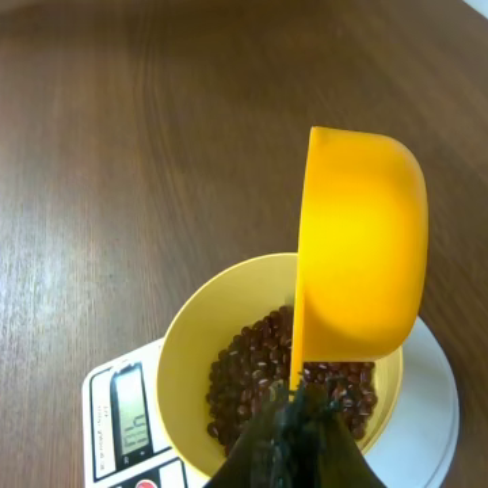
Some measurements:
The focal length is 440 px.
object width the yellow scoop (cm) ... 3
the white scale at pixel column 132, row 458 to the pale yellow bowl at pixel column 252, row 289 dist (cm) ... 12
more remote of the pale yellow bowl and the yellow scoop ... pale yellow bowl
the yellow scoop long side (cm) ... 5
